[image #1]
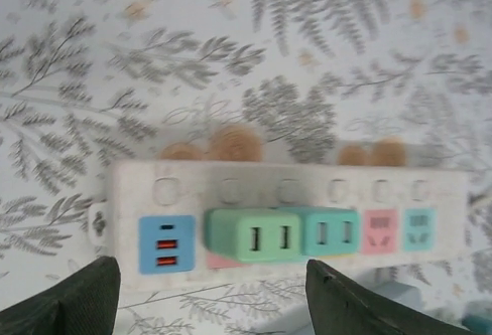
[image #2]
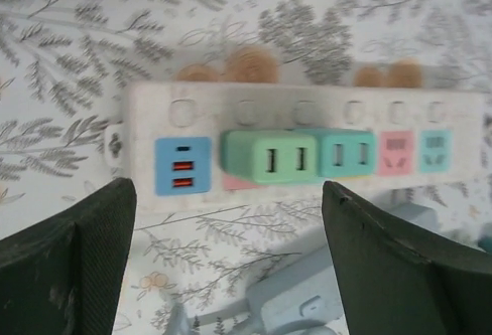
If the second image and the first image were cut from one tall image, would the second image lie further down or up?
down
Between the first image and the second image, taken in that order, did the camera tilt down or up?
down
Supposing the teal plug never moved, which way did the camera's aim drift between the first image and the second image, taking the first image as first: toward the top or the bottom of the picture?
the bottom
